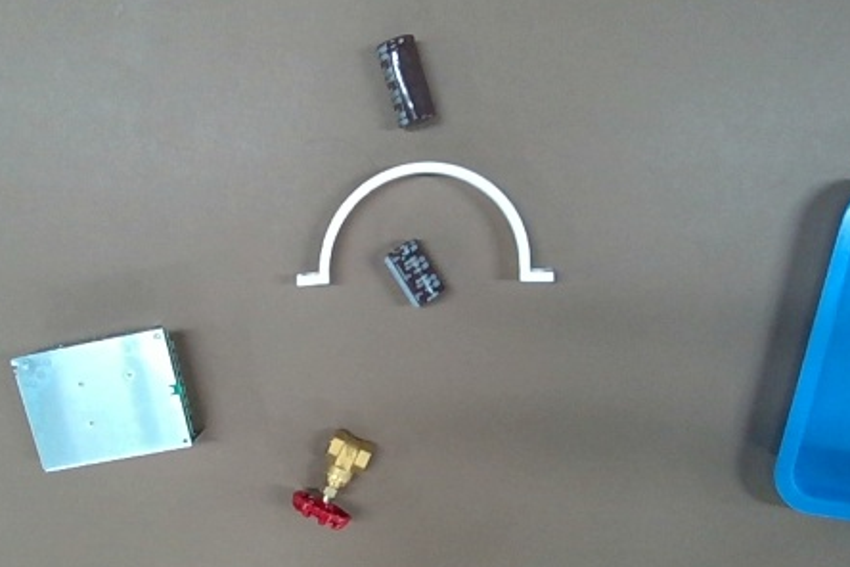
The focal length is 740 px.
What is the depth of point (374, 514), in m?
0.640
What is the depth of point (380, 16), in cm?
55.7
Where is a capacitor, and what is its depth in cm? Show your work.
Pixel: (404, 83)
Edges: (393, 39), (420, 125)
Size in the image = √((420 − 393)² + (125 − 39)²) = 90 px
True size ≈ 6.4 cm
Distance from the camera = focal length × true size ÷ size in the image = 740 × 6.4 ÷ 90 = 52.6 cm
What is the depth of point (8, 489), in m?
0.658
